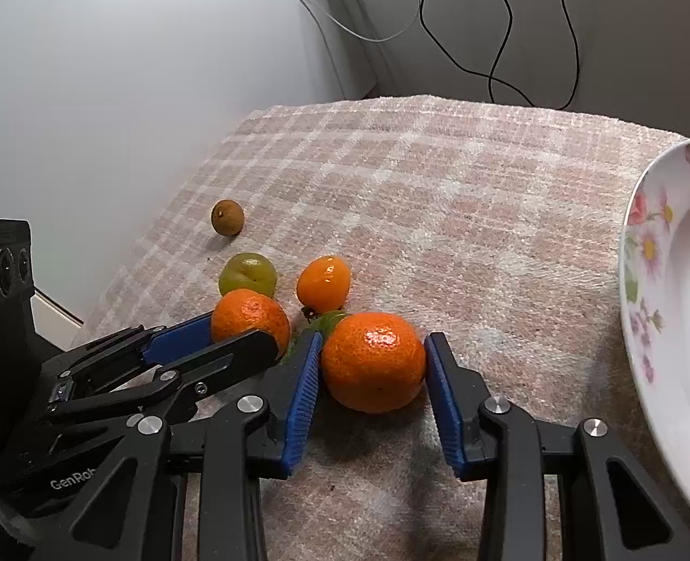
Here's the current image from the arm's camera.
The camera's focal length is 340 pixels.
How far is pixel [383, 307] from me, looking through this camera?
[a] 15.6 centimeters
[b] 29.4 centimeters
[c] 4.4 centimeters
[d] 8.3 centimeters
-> a
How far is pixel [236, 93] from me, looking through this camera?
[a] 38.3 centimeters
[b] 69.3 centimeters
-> a
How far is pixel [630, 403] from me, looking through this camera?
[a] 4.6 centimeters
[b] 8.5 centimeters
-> b
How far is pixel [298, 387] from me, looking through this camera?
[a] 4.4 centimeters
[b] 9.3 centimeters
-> b
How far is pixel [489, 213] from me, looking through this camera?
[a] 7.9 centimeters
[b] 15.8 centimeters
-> b
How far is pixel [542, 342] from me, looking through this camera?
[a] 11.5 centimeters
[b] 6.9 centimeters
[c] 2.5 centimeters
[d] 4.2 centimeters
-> a
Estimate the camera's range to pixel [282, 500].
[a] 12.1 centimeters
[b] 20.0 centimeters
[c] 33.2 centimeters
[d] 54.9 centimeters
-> a
